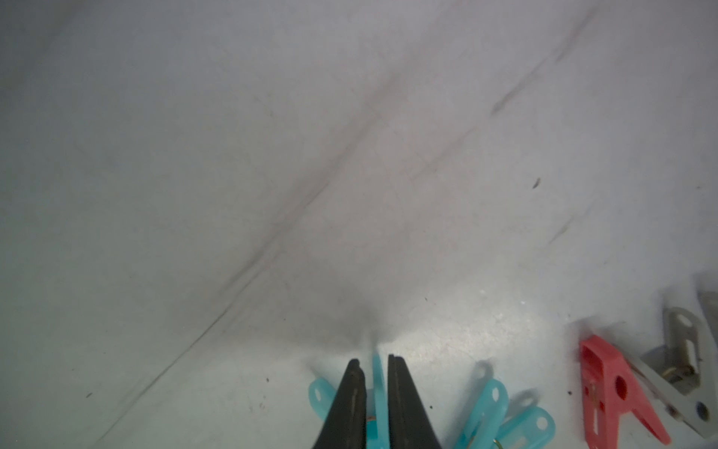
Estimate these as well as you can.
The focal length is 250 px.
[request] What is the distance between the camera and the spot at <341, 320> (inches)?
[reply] 4.0 inches
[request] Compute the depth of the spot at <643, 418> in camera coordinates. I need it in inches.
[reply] 4.0 inches
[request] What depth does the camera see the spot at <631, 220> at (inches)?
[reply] 3.8 inches
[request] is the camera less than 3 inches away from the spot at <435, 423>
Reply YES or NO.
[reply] NO
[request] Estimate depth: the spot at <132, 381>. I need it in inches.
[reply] 4.1 inches
